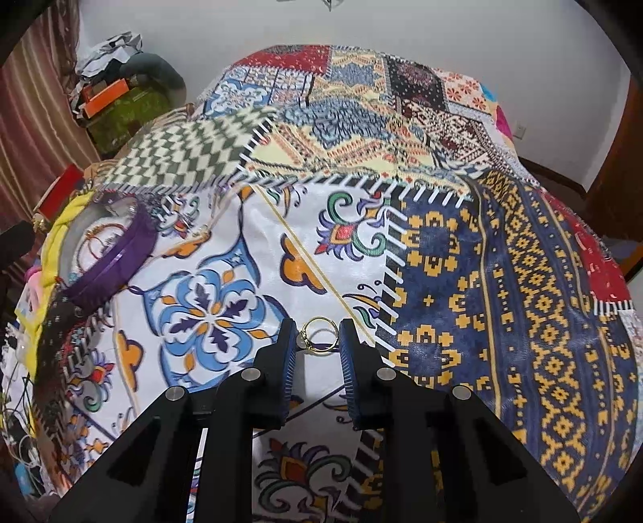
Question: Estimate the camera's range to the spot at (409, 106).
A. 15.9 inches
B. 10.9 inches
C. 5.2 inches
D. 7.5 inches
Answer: A

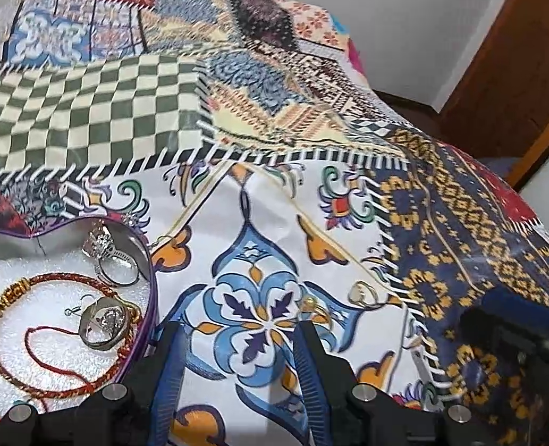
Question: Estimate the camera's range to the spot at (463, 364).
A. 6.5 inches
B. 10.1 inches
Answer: A

